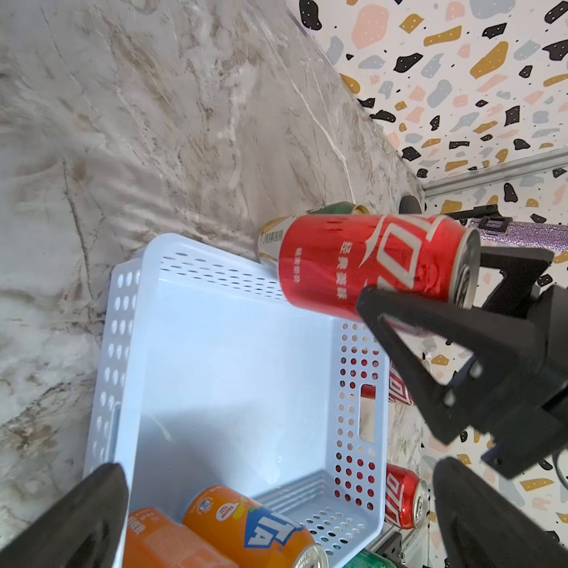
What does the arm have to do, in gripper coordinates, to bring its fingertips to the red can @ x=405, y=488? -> Right 156 millimetres; down 285 millimetres; forward 187 millimetres
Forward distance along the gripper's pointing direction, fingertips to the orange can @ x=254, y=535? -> 68 millimetres
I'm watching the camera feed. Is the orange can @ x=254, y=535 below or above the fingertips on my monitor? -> Below
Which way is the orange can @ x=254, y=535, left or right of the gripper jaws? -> Left
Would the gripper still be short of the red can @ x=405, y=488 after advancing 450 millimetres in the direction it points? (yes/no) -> No
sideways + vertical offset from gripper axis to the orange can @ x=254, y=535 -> Left 17 millimetres; down 155 millimetres
